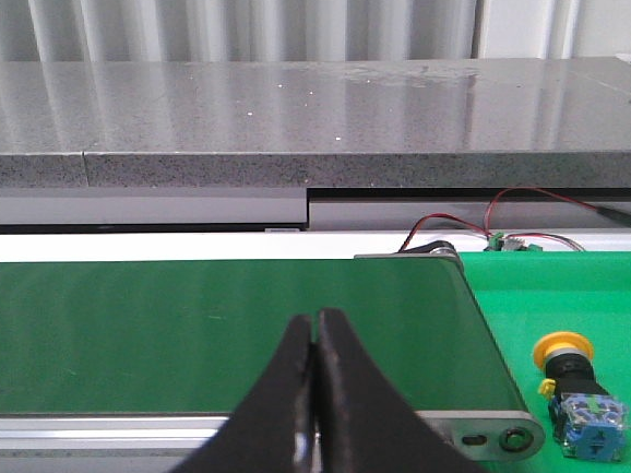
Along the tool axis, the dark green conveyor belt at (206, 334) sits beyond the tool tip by 17.3 cm.
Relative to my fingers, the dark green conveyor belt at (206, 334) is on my left.
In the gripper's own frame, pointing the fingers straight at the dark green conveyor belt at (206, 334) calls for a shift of 6.6 cm to the left and 11.1 cm down.
